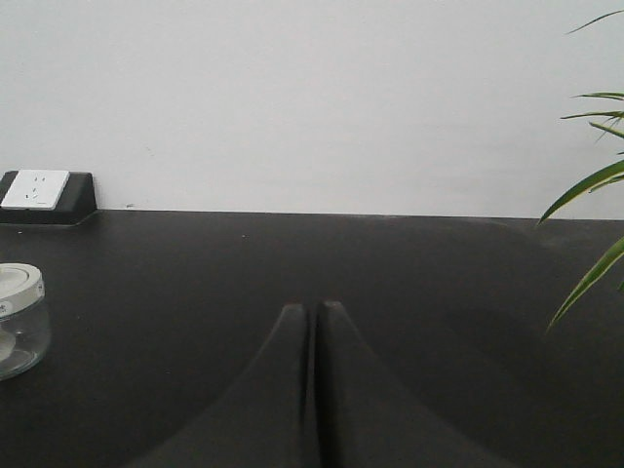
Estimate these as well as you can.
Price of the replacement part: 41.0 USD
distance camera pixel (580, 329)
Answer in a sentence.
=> Its depth is about 51.7 cm.
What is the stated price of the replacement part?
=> 41.0 USD
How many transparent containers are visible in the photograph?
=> One
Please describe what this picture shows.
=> The picture shows a dark, flat surface before a pale wall, with a clear, white-lidded container and a black and white object with outlets at the left, narrow green leaves at the right, and dark gripper parts at the bottom.
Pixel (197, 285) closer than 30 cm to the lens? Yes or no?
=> no
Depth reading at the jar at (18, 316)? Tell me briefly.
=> 39.1 cm, roughly.
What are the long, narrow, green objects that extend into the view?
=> Plant leaves
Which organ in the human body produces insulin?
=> The pancreas
